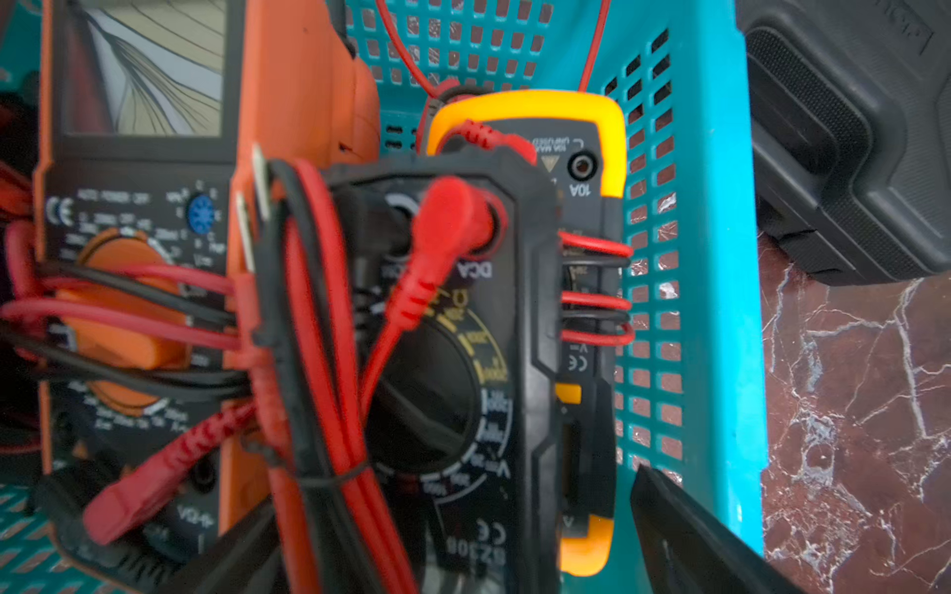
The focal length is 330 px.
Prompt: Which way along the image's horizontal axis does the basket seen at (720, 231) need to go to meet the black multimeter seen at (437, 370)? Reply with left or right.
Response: left

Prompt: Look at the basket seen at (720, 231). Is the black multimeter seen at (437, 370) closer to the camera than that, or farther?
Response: closer

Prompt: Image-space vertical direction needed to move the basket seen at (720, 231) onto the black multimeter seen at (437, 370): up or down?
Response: down

